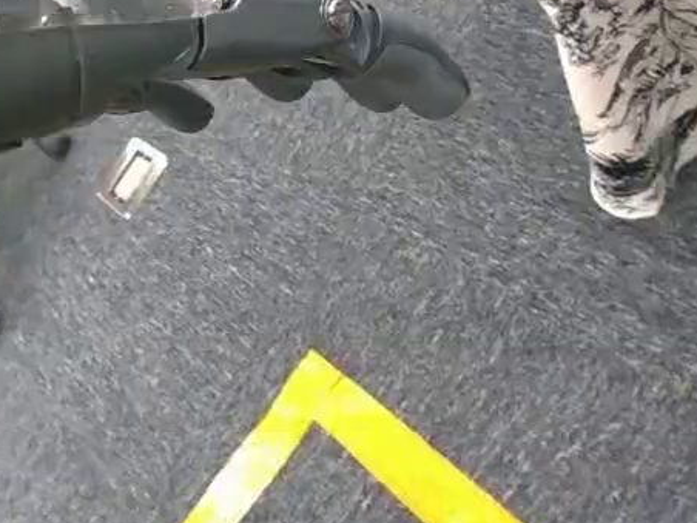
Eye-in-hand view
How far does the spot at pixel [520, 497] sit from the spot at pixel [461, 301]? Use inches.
It comes to 6 in.

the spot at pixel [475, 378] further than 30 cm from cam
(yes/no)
yes

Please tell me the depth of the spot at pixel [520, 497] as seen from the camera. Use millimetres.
It's roughly 433 mm from the lens.

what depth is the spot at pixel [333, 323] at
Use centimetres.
Maybe 56 cm.

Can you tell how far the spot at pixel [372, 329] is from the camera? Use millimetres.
534 mm, roughly.

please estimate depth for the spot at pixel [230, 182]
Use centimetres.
Maybe 68 cm.

